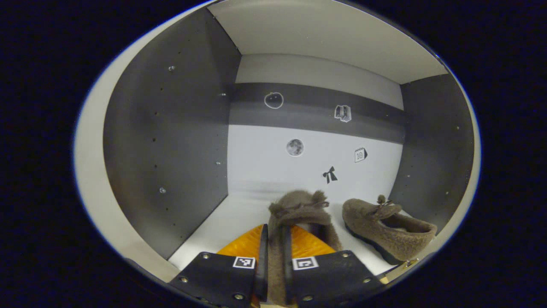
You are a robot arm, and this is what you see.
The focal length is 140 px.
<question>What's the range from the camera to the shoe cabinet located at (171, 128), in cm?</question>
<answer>approximately 12.5 cm</answer>
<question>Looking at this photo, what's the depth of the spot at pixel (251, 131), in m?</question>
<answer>approximately 0.289 m</answer>
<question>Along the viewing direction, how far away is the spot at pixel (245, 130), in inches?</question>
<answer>approximately 11.4 in</answer>
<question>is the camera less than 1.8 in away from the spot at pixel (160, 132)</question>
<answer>no</answer>
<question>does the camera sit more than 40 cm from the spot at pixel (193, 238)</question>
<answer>no</answer>
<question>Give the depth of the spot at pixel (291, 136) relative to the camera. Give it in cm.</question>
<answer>approximately 28.8 cm</answer>
